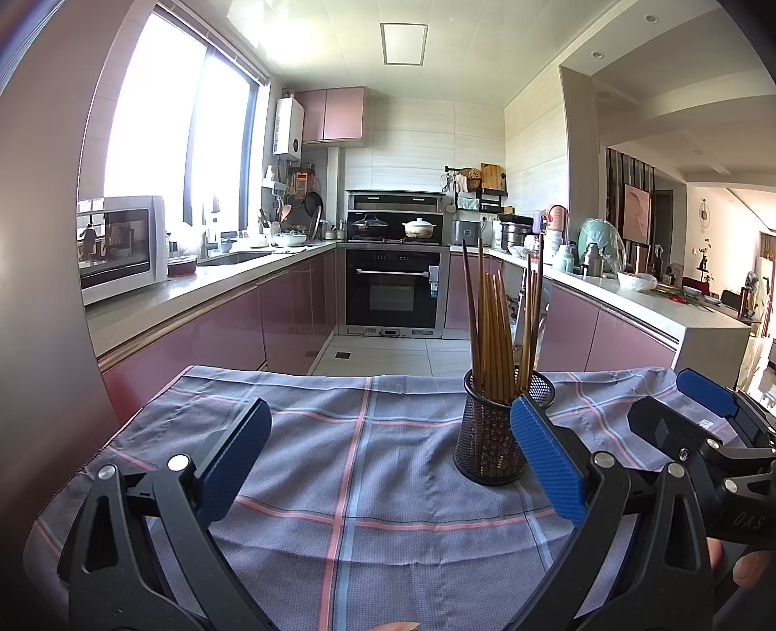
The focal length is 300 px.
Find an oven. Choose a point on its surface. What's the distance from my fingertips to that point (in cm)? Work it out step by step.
Where the fingertips would meet: at (389, 392), depth ≈ 13.1 cm
Oven: at (393, 287), depth ≈ 244.2 cm
Ahead = object depth - fingertip depth = 244.2 - 13.1 = 231.1 cm
Right of the fingertips ≈ 2.7 cm
Down from the fingertips ≈ -25.6 cm
Distance = sqrt(ahead^2 + right^2 + down^2) = sqrt(231.1^2 + 2.7^2 + (-25.6)^2) = 232.5 cm
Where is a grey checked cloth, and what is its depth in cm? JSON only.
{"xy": [340, 461], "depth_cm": 27.8}
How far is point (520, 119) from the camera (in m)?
2.081
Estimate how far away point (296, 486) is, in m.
0.239
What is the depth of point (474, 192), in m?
2.637
